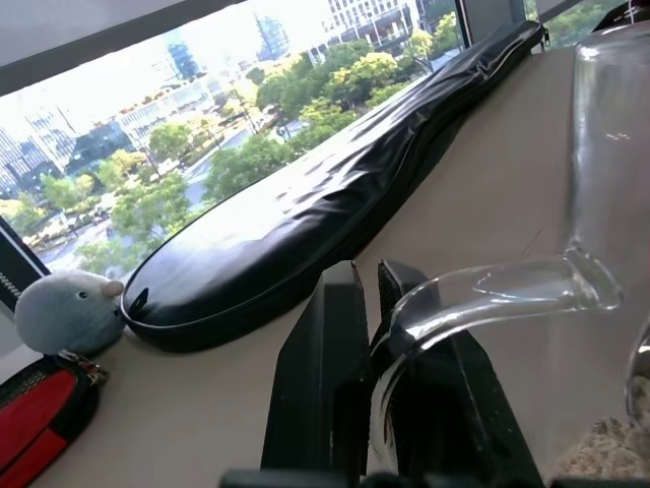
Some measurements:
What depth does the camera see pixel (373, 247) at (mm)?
329 mm
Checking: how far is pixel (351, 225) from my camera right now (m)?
0.325 m
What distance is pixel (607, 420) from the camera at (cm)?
12.7 cm
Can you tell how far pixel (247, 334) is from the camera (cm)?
29.8 cm
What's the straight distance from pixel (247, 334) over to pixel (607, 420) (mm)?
226 mm
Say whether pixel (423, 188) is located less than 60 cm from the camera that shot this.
yep
